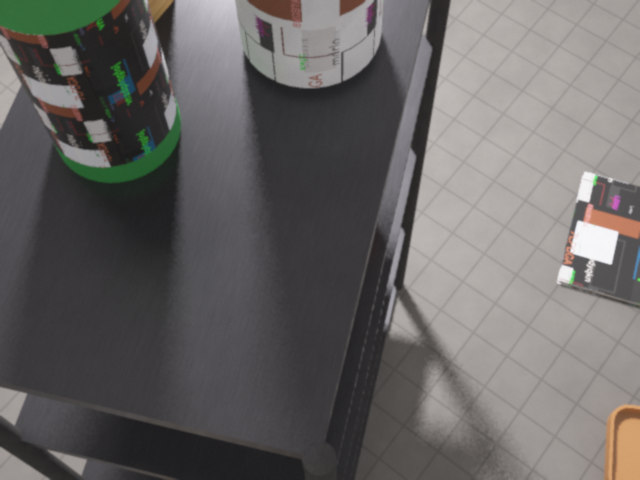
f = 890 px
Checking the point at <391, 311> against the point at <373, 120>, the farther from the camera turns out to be the point at <391, 311>.
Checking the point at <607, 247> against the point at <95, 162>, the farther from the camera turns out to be the point at <607, 247>.
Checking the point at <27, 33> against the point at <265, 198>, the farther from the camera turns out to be the point at <265, 198>.
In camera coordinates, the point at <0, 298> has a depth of forty-one centimetres.
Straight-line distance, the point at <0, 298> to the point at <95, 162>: eight centimetres.
